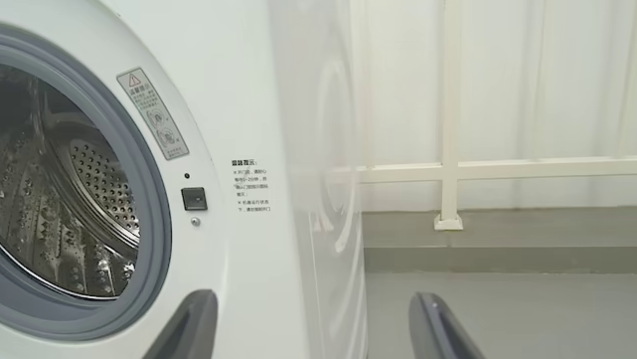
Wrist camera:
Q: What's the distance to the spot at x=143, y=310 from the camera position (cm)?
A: 50.7 cm
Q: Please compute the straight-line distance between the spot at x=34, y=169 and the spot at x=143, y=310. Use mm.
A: 475 mm
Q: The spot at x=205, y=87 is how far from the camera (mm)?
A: 406 mm
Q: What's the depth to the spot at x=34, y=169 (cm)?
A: 83.7 cm
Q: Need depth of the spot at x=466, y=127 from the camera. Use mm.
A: 1346 mm
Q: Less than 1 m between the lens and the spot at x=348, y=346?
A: Yes
